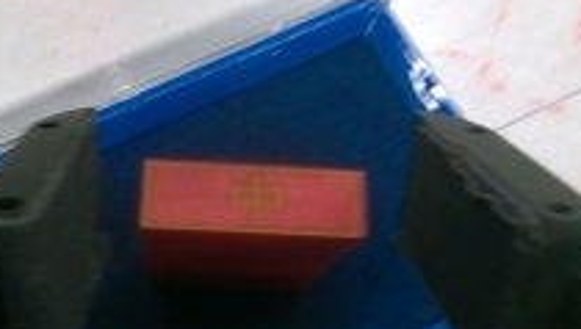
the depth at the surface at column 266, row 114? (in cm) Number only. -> 14.0
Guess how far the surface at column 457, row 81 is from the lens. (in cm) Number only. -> 16.9
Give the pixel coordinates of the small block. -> column 253, row 219
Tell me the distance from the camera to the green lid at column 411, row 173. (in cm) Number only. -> No green lid in this image
